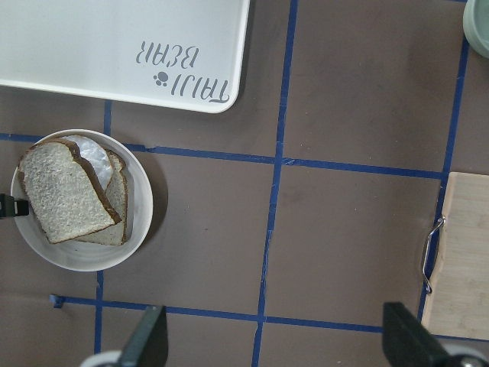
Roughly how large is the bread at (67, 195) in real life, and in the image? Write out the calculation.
Actual size ≈ 13.2 cm
Edge pixels: (41, 143), (87, 234)
Apparent size = √((87 - 41)² + (234 - 143)²) = 102 px
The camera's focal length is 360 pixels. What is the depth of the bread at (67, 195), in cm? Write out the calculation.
Depth = focal length · actual size / apparent size = 360 · 13.2 / 102 = 46.6 cm
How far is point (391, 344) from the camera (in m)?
0.136
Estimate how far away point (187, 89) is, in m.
0.492
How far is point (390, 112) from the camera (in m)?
0.491
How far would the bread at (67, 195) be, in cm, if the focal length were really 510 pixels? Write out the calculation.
Depth = focal length · actual size / apparent size = 510 · 13.2 / 102 = 66.0 cm
